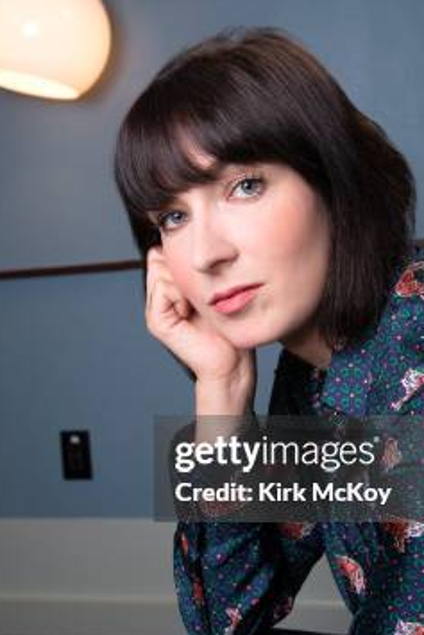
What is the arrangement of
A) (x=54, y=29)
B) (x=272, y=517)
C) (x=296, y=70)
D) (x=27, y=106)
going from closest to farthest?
(x=296, y=70) < (x=272, y=517) < (x=54, y=29) < (x=27, y=106)

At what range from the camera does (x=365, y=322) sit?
106cm

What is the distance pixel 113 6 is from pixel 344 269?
1.49 meters

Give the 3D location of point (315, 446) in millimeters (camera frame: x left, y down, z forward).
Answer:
(-139, 172, 1210)

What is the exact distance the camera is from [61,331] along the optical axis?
246 centimetres

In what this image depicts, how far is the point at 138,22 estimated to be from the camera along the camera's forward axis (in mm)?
2265

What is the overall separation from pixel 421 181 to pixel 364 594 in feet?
4.25

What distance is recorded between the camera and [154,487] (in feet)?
7.83

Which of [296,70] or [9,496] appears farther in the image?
[9,496]

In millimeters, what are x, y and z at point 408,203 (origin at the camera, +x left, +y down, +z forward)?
(-254, -148, 1151)

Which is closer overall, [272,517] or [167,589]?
[272,517]

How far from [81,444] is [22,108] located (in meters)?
0.92

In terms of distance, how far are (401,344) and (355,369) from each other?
14 centimetres

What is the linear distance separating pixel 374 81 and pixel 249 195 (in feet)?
4.02

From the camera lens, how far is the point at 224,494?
1182 mm

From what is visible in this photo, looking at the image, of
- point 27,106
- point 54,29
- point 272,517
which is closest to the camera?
point 272,517

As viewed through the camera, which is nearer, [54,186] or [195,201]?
[195,201]

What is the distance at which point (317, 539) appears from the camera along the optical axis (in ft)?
4.14

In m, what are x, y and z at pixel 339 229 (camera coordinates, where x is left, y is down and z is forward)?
(-0.15, -0.10, 1.06)

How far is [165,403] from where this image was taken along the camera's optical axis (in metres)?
2.41

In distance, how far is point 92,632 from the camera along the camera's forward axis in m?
2.51

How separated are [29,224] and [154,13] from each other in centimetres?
64

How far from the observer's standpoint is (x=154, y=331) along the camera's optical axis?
1283mm
